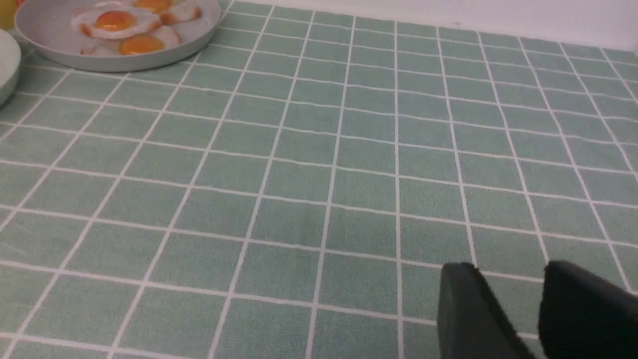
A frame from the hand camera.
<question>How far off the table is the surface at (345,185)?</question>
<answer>0 mm</answer>
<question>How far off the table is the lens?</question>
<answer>225 mm</answer>
